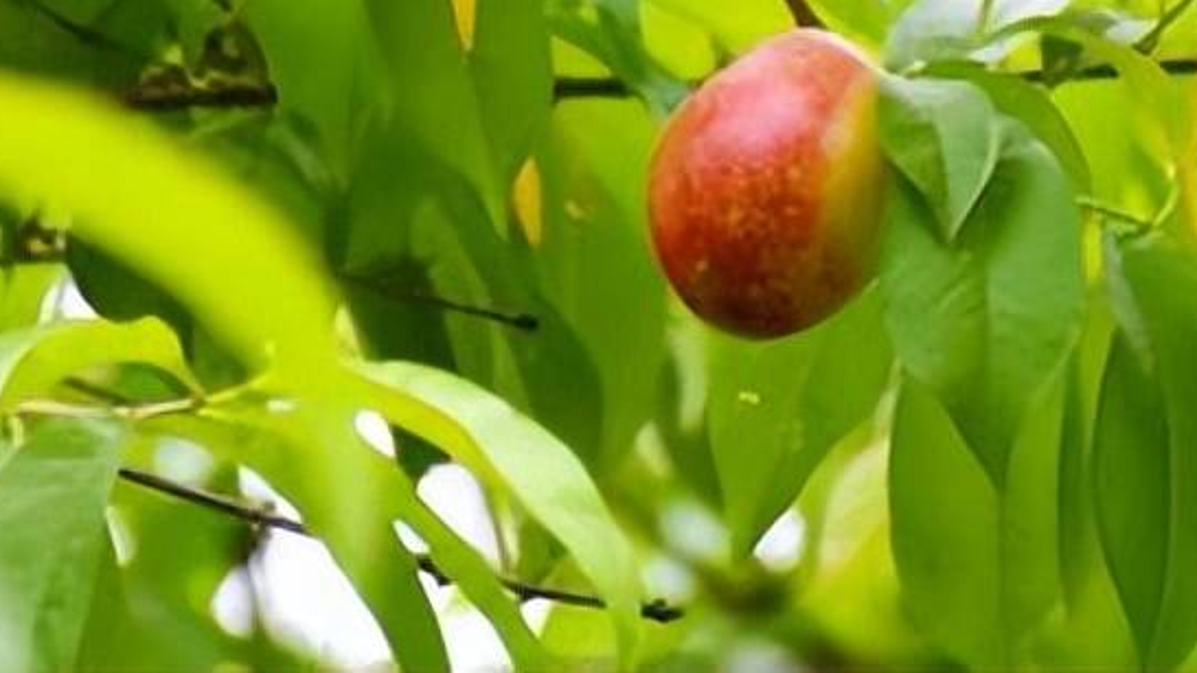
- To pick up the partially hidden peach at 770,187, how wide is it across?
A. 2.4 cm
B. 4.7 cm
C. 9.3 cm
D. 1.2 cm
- B.
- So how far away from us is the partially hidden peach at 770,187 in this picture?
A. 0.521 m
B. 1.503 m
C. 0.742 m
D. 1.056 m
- D.
